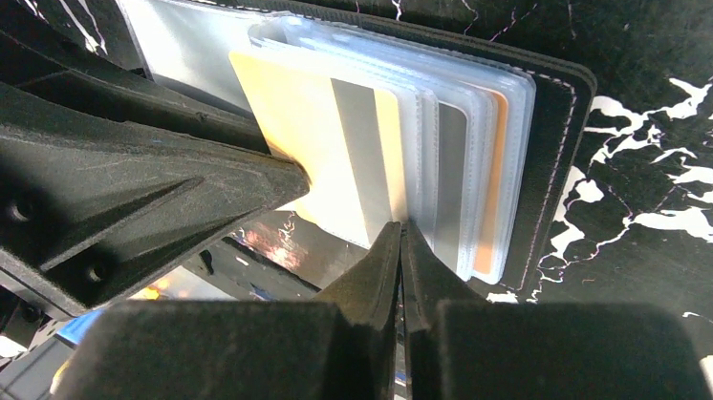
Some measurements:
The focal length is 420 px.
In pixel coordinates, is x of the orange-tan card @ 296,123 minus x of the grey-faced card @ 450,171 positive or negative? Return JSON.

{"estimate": "negative"}

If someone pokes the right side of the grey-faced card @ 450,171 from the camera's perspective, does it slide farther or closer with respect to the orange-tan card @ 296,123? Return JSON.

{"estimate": "closer"}

